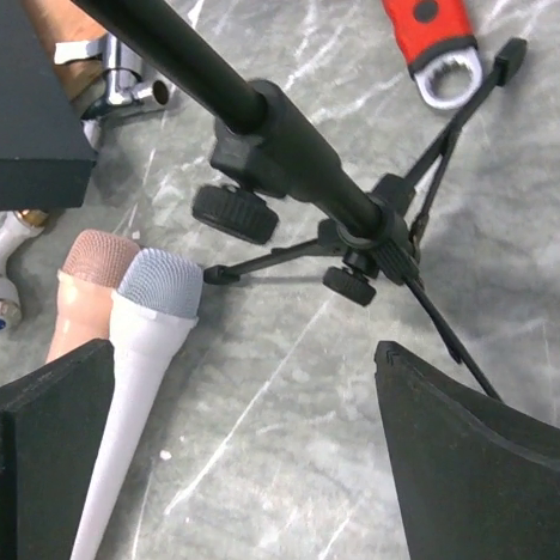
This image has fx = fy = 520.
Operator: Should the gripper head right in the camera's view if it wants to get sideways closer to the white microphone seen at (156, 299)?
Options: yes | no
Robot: no
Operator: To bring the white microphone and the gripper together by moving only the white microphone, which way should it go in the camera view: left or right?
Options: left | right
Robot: right
